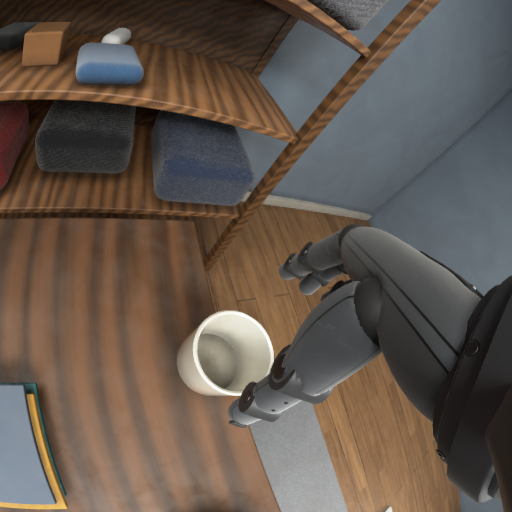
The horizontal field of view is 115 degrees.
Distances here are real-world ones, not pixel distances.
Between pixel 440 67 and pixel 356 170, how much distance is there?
1114 mm

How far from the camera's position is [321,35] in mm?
847

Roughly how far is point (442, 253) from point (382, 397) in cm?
151.2

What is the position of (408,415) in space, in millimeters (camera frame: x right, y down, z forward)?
(1282, 1341, 1572)

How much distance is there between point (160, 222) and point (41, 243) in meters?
0.187

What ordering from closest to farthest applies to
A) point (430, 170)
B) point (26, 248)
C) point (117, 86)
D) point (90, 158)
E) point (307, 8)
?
point (26, 248)
point (307, 8)
point (117, 86)
point (90, 158)
point (430, 170)

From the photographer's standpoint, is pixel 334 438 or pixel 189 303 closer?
pixel 189 303

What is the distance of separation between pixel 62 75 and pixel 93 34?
0.444 meters

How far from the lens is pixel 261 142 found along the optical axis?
4.655ft

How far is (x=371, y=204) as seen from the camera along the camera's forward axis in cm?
256.6

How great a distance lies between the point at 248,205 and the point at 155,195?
1.168ft

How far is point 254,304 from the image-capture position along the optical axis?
56.16 inches

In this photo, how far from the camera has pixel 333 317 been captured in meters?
0.083

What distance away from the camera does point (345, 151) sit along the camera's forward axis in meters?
1.681

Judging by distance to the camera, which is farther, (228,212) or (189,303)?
(228,212)

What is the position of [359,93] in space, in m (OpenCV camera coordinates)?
(0.617, -0.968, 1.213)

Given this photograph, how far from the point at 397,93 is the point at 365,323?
5.961ft

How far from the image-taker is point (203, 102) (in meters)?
0.573

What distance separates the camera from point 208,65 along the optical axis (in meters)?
0.762

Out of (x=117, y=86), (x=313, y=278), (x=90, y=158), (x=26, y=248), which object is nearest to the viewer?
(x=313, y=278)

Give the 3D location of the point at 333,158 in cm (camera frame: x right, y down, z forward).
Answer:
(57.2, -71.9, 172.3)

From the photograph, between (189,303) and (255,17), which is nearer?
(189,303)

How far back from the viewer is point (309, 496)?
0.900 m
